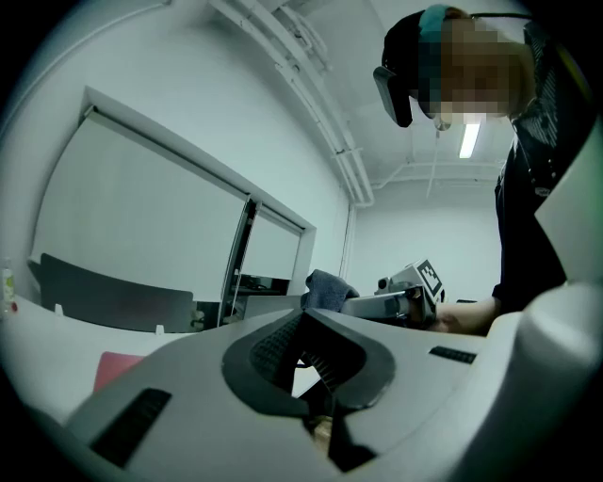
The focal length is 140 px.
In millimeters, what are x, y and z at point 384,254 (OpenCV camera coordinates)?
(1415, 242, 2220)

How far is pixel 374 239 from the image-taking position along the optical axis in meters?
2.369

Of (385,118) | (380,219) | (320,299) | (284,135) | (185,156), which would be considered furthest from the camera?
(380,219)

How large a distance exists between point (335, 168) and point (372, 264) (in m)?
1.688

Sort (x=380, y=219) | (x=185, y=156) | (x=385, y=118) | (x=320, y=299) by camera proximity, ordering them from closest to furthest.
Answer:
(x=320, y=299)
(x=185, y=156)
(x=385, y=118)
(x=380, y=219)

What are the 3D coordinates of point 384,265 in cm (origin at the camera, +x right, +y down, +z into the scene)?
(139.2, 42.8, 217.1)

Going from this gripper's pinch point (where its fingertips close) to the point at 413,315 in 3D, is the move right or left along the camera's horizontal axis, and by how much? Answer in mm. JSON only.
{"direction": "right", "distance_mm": 145}

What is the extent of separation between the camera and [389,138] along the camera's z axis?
1.743 m

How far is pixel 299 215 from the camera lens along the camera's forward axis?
1362 mm

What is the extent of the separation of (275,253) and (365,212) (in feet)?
6.652

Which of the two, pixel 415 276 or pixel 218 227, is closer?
pixel 415 276

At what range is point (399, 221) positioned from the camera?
223.3 cm

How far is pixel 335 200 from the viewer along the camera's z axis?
2.075 meters

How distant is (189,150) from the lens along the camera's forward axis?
616 mm

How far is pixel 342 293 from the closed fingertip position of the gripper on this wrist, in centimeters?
6.9

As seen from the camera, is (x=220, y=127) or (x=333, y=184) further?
(x=333, y=184)

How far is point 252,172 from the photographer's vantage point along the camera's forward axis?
3.036ft

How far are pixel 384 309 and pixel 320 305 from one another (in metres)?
0.082

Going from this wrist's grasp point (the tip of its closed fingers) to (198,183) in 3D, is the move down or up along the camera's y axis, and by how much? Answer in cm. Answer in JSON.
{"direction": "up", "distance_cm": 42.1}

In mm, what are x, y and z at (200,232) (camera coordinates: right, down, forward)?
(-641, -48, 789)

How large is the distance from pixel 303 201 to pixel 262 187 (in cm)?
51.9

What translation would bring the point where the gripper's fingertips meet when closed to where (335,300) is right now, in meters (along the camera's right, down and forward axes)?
(0.033, 0.019, 0.050)

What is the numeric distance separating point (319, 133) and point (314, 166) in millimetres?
489

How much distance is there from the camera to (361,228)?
254.3 cm

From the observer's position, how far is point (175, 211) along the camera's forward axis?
0.659m

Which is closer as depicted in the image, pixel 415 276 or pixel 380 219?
pixel 415 276

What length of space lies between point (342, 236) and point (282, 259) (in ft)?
4.134
